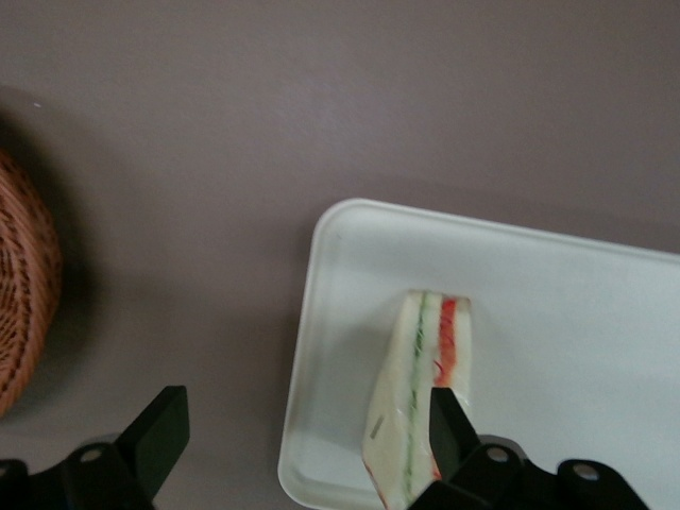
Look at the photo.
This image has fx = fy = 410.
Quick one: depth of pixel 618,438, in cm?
33.0 cm.

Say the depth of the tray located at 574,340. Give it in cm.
31.6 cm.

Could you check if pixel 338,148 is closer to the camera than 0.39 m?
Yes.

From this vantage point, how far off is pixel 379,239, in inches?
12.2 in.

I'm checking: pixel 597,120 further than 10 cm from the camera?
Yes.

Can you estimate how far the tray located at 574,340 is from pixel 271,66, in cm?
30.5 cm.

